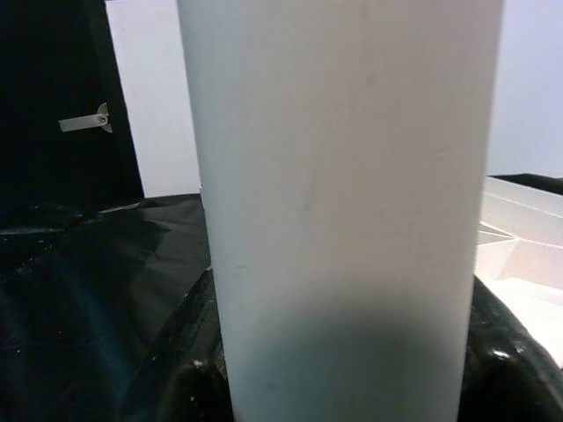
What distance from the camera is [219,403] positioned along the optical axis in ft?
0.197

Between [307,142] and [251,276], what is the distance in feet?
0.075

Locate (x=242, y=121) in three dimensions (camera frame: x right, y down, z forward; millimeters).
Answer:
(-6, -14, 56)

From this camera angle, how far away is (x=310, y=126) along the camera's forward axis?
5.4cm

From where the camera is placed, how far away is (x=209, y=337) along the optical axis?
62 millimetres

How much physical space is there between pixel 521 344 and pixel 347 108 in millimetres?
49

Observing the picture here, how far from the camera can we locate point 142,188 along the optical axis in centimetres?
80.6

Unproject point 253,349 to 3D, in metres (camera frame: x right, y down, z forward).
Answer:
(-0.005, 0.023, 0.059)

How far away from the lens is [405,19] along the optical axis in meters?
0.048

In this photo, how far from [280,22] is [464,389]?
0.067 meters

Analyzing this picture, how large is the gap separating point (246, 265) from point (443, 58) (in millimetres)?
42

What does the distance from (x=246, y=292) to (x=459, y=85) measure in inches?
1.77

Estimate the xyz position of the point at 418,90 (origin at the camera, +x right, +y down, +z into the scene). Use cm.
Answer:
(1.9, -1.7, 5.1)

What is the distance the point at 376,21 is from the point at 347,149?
0.71 inches

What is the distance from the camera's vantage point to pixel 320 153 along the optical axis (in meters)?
0.055

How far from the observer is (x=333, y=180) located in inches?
2.18

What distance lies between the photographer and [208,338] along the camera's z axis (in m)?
0.062

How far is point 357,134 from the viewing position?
54mm
